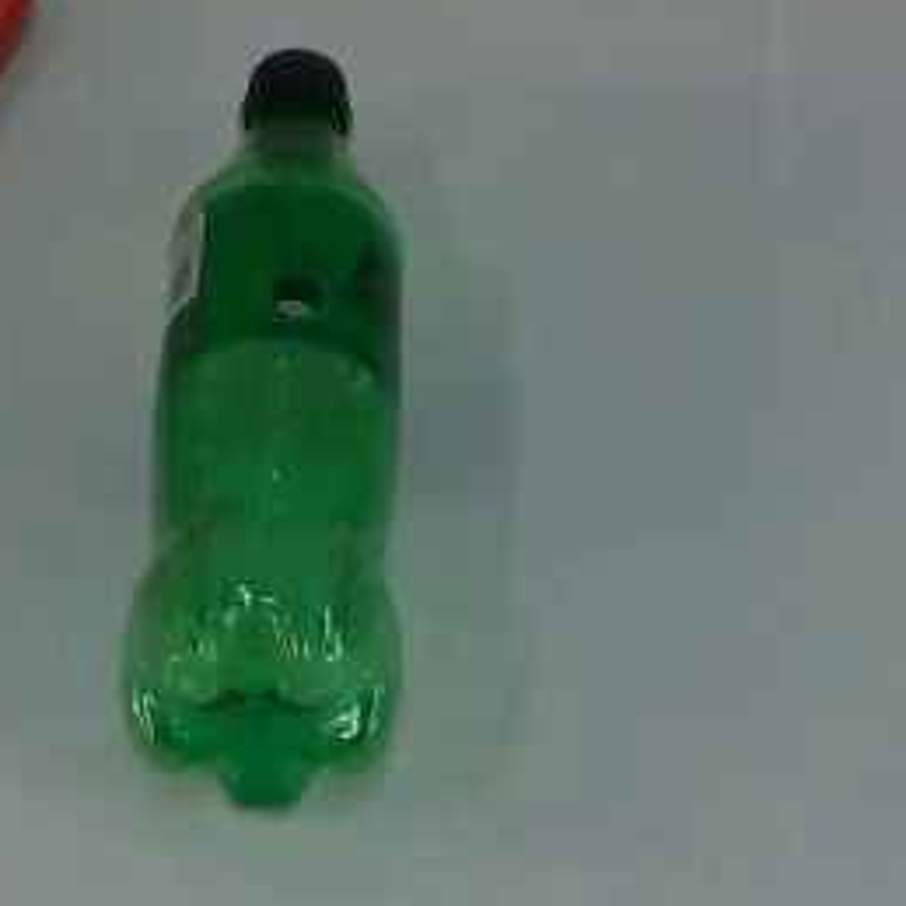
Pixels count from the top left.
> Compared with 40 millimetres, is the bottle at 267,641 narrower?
no
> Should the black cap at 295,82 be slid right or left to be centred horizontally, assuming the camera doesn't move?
right
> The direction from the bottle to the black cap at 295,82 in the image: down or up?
up
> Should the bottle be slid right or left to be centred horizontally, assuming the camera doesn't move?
right
